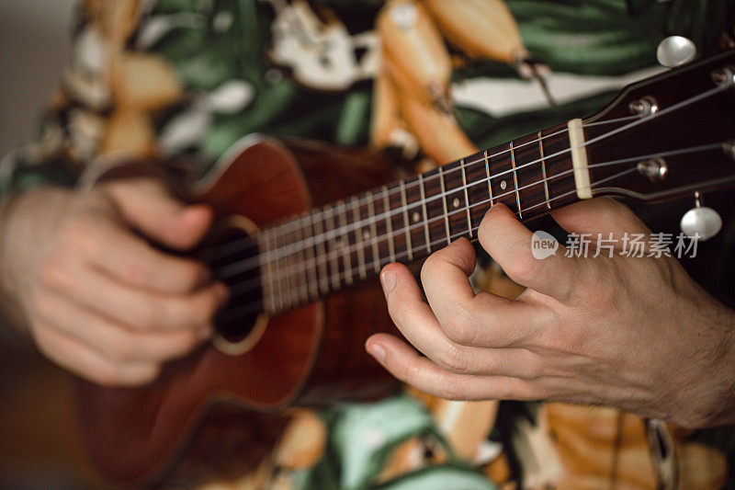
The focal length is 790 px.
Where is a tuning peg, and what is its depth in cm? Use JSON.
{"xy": [701, 221], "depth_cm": 35.9}
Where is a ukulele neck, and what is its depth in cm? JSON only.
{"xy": [417, 216], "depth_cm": 43.6}
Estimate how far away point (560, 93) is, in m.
0.424
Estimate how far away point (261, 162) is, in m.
0.608
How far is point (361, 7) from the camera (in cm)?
62.2
